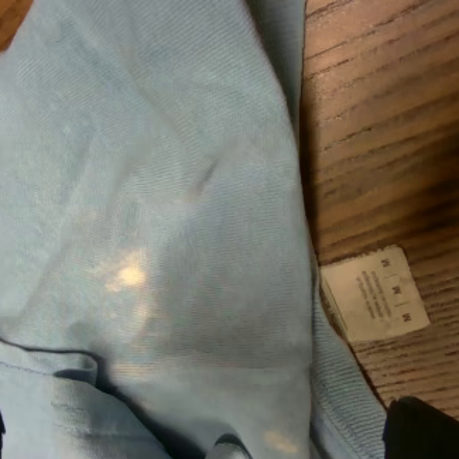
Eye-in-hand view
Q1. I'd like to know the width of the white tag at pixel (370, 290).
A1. 24 millimeters.

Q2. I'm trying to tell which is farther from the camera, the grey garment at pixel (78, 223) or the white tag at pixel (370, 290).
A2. The grey garment.

